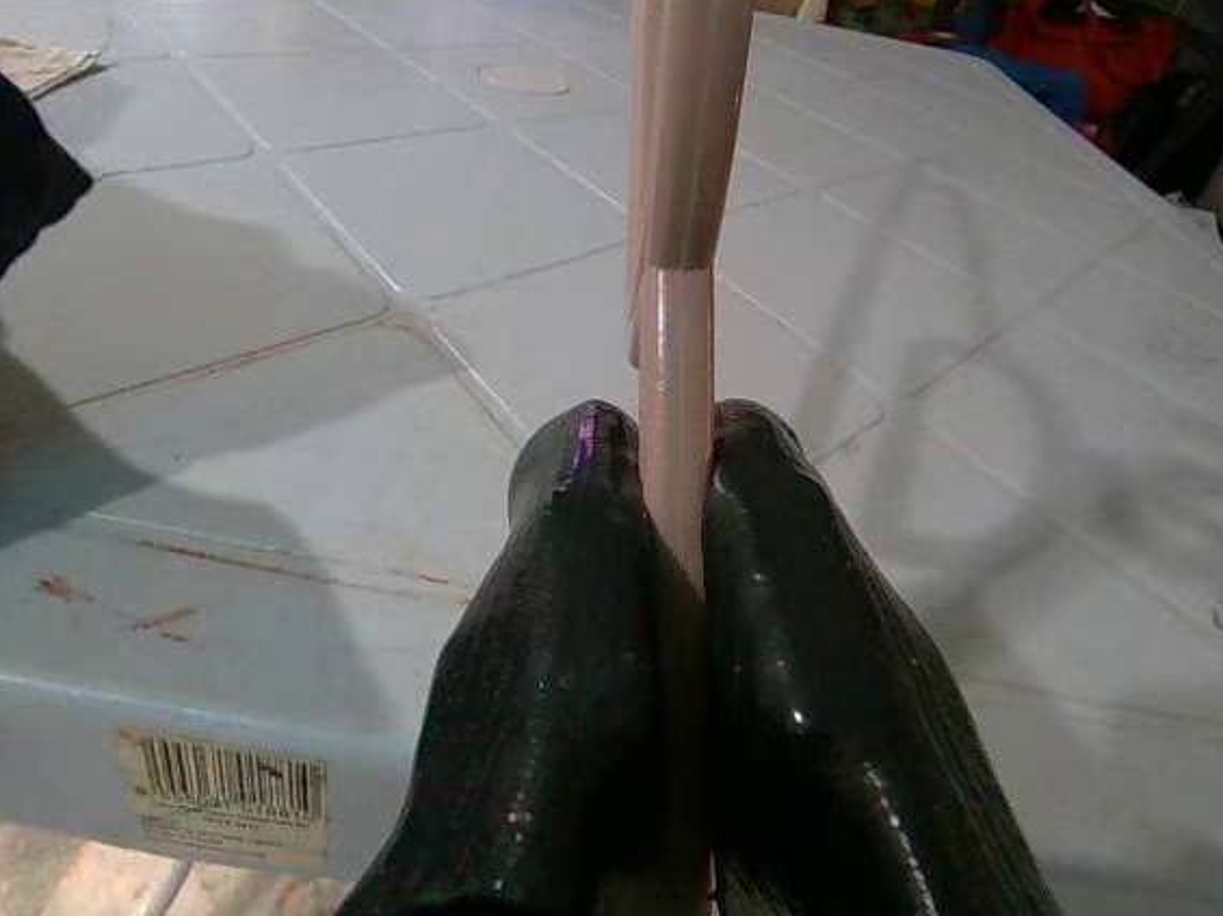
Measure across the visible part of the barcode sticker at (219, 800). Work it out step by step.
Real span: about 3.3 cm
Edges: (129, 786), (328, 817)
Span in the image = sqrt((328 - 129)^2 + (817 - 786)^2) = 201 px
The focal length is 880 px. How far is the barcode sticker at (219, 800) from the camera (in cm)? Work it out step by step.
Depth = focal length * real span / span in the image = 880 * 3.3 / 201 = 14.4 cm
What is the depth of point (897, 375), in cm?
27.4
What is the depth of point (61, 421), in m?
0.18
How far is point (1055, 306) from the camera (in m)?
0.35
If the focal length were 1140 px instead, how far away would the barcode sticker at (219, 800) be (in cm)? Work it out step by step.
Depth = focal length * real span / span in the image = 1140 * 3.3 / 201 = 18.7 cm
